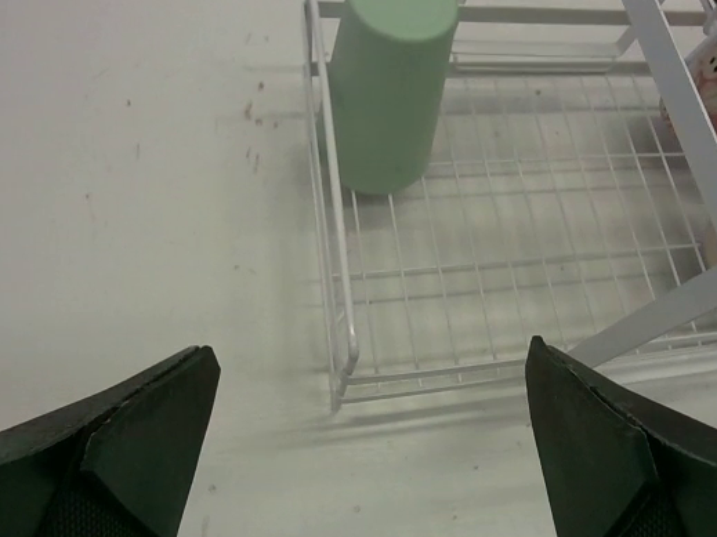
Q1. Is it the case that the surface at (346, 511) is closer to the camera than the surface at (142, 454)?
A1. No

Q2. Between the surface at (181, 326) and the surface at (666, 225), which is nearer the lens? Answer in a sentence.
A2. Comparing the surface at (666, 225) and the surface at (181, 326), the smaller distance from the camera belongs to the surface at (181, 326).

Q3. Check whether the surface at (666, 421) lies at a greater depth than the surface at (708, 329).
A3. No

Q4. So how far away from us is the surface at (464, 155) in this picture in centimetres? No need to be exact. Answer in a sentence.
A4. The distance between the lens and the surface at (464, 155) is 47 centimeters.

